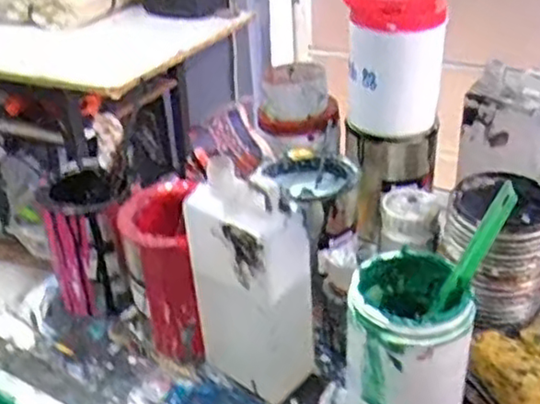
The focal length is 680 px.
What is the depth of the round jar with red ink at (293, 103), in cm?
84.3
